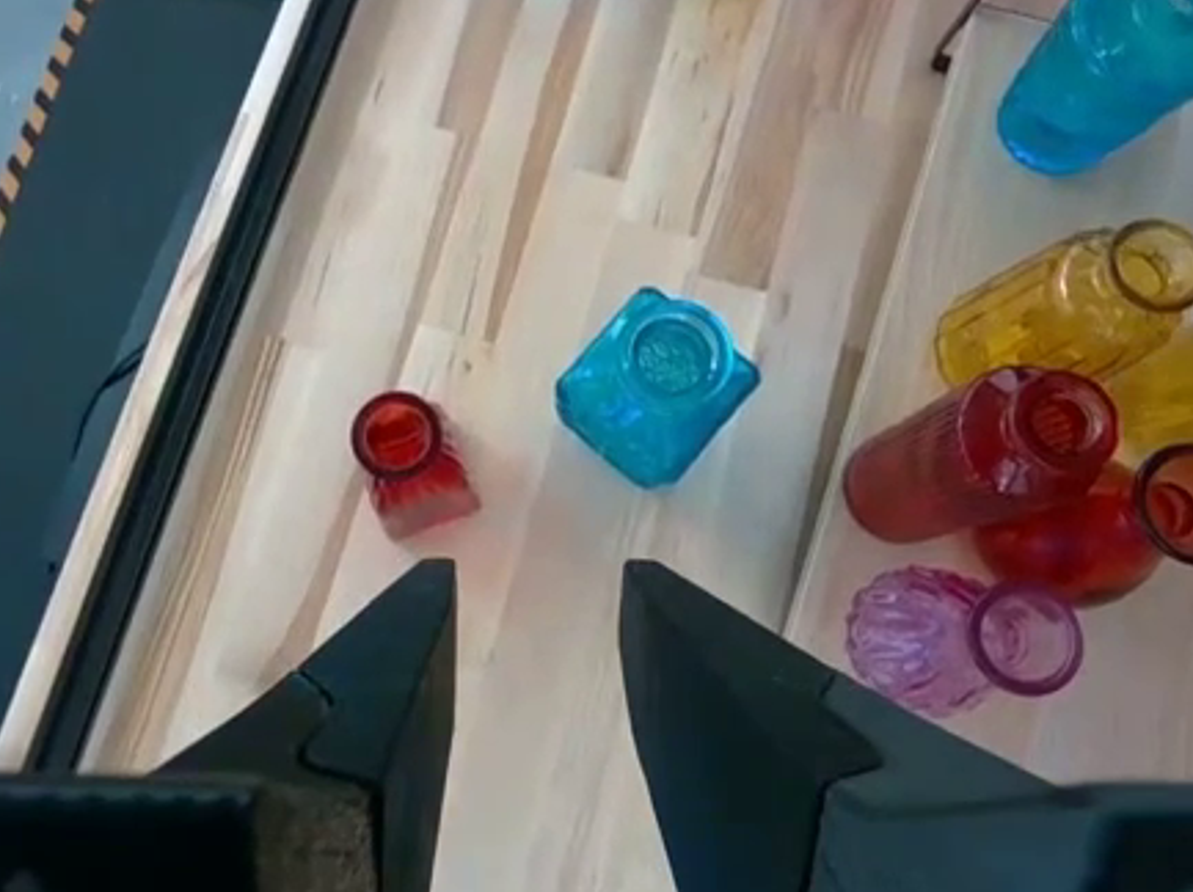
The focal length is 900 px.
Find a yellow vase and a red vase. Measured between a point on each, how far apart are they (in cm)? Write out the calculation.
Yellow vase: at (1084, 304), depth: about 33.3 cm
Red vase: at (1175, 510), depth: about 31.0 cm
Gap in the image plane: about 7.8 cm
Depth gap = 33.3 - 31.0 = 2.3 cm
Distance = sqrt(gap in the image plane^2 + depth gap^2) = sqrt(7.8^2 + 2.3^2) = 8.1 cm
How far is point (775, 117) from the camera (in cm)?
50.8
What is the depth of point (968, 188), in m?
0.444
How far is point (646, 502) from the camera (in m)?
0.463
